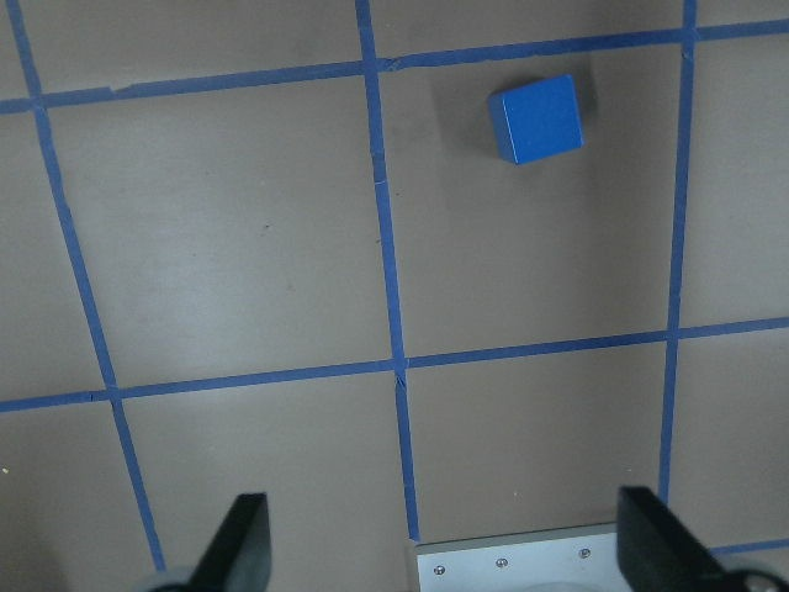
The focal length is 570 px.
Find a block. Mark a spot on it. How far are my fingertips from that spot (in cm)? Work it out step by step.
Where the fingertips would meet: pixel (439, 502), depth: about 16.0 cm
Block: pixel (535, 116), depth: about 39.0 cm
Forward = object depth - fingertip depth = 39.0 - 16.0 = 23.0 cm
Right of the fingertips: about 8.2 cm
Down from the fingertips: about -18.0 cm
Straight-line distance = sqrt(forward^2 + right^2 + down^2) = sqrt(23.0^2 + 8.2^2 + (-18.0)^2) = 30.3 cm
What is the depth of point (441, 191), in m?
0.452
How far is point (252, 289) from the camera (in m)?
0.469
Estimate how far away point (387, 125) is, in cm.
43.5
